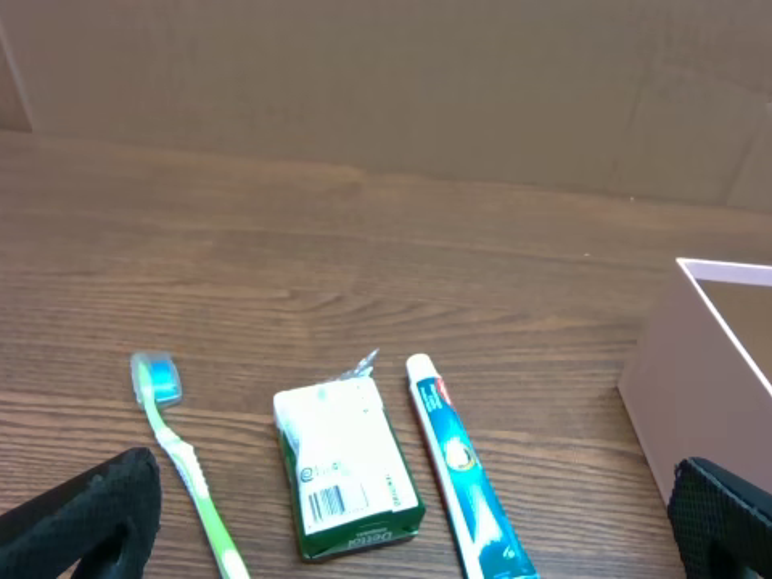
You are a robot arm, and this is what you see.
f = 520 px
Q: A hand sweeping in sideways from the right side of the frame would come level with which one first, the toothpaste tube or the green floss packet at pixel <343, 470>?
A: The toothpaste tube.
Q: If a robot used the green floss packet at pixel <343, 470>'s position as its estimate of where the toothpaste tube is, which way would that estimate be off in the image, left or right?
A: Left.
